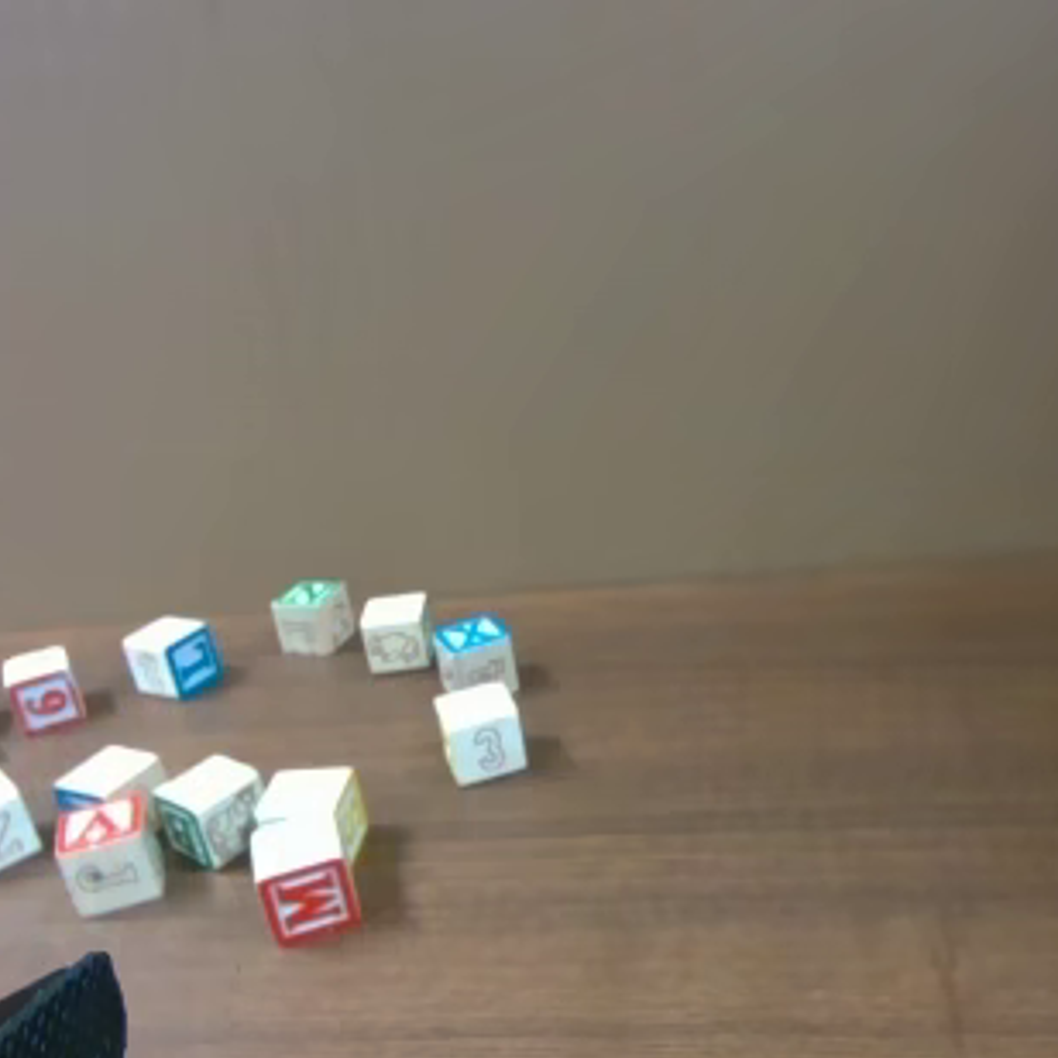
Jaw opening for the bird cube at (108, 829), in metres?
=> 0.03 m
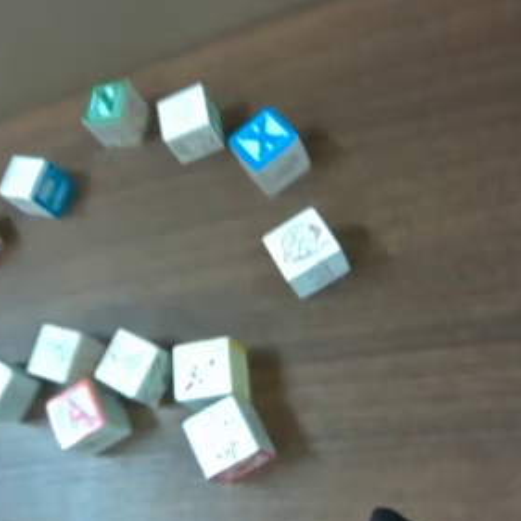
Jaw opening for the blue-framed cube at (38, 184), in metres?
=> 0.05 m
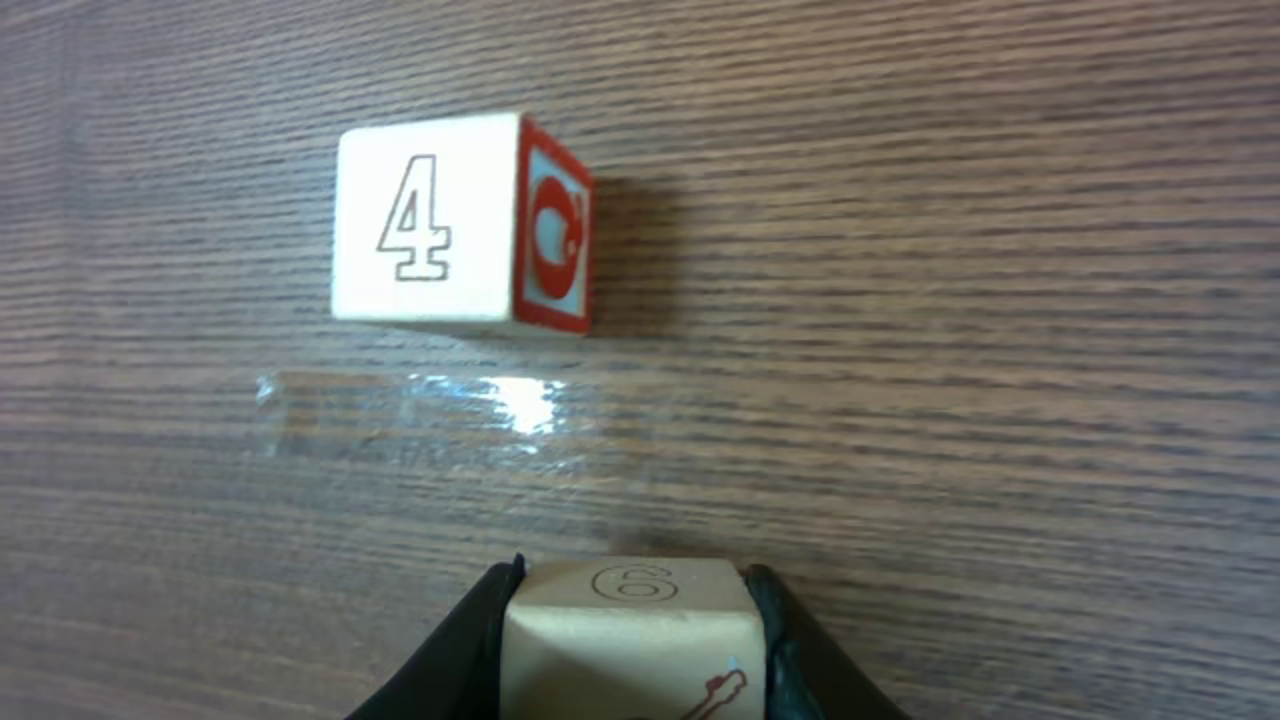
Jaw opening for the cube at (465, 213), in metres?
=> 0.04 m
